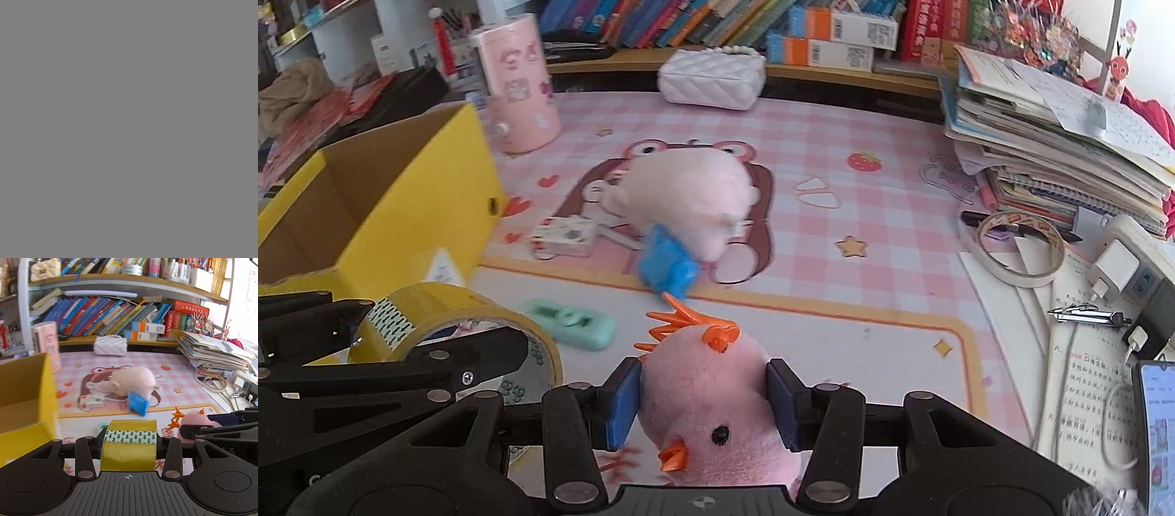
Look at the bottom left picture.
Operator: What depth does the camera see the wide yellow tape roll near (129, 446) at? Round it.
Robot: Around 9 cm.
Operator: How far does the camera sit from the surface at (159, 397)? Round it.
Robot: Around 38 cm.
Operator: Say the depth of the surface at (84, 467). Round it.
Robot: Around 6 cm.
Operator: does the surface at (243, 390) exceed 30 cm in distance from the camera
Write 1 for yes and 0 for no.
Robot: 1
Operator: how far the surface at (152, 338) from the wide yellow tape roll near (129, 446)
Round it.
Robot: Around 61 cm.
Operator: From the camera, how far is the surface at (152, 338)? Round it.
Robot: Around 63 cm.
